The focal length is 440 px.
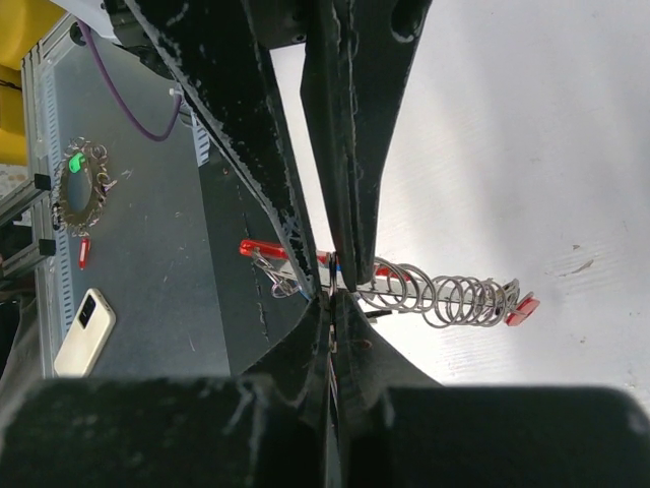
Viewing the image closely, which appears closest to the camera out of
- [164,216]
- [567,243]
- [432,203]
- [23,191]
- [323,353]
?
[323,353]

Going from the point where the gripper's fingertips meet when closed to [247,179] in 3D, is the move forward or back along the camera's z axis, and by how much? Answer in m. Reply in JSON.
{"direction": "back", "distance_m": 0.045}

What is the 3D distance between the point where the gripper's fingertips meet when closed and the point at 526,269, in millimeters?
263

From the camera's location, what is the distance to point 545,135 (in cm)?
35.6

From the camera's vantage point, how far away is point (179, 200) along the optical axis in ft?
1.98

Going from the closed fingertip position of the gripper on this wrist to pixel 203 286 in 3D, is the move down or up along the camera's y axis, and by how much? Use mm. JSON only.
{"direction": "down", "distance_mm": 35}

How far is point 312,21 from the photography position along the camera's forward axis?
92 millimetres

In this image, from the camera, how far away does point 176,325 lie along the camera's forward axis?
589 mm

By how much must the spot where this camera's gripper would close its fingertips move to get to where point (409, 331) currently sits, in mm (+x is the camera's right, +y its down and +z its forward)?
(76, 63, 258)

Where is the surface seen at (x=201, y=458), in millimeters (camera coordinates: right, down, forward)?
(-8, 15, 30)

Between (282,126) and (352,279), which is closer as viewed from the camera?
(282,126)

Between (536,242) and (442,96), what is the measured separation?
6.34 inches

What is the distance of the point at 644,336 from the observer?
12.13 inches

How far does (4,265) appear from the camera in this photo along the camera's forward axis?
847 millimetres

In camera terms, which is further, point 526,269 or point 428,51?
point 428,51

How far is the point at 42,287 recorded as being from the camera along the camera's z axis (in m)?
0.80

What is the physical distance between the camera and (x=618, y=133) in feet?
1.07

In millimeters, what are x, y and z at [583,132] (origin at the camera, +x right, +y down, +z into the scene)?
(205, -88, 341)

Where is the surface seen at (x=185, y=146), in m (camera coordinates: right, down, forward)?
(-0.191, -0.133, 0.606)

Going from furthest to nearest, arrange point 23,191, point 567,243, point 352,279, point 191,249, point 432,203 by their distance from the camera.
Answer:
point 23,191, point 191,249, point 432,203, point 567,243, point 352,279

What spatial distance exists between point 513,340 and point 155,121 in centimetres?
55.8

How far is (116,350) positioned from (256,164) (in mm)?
654

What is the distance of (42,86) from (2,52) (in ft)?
5.35

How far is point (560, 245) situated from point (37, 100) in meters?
0.95

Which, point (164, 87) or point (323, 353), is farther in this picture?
point (164, 87)

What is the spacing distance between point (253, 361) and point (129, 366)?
0.24m

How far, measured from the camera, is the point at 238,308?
52.9 cm
